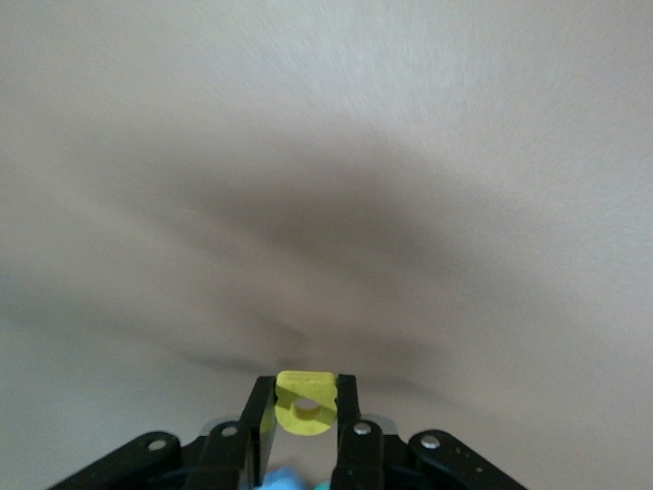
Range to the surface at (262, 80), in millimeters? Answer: Roughly 146 mm.
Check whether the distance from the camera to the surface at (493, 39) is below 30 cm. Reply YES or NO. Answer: YES
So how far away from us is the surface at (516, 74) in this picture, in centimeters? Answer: The surface at (516, 74) sits about 14.4 cm away.
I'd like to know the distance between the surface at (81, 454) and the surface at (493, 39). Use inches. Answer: Best guess: 10.5 in.
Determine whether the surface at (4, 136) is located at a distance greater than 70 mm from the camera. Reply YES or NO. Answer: YES
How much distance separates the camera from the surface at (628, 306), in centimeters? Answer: The surface at (628, 306) sits about 17.3 cm away.
